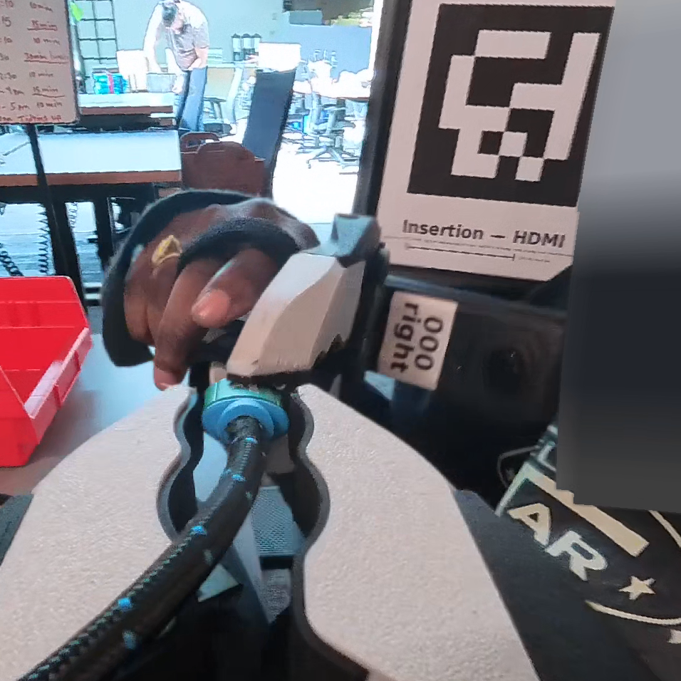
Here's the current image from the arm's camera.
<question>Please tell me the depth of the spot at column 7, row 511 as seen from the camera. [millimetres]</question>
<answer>The camera's distance to the spot at column 7, row 511 comes out to 79 mm.</answer>
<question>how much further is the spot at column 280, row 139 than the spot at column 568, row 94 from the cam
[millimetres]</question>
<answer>The spot at column 280, row 139 sits deeper in the scene than the spot at column 568, row 94, by 1597 mm.</answer>
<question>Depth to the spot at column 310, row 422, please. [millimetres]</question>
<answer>The spot at column 310, row 422 lies at roughly 111 mm from the camera.</answer>
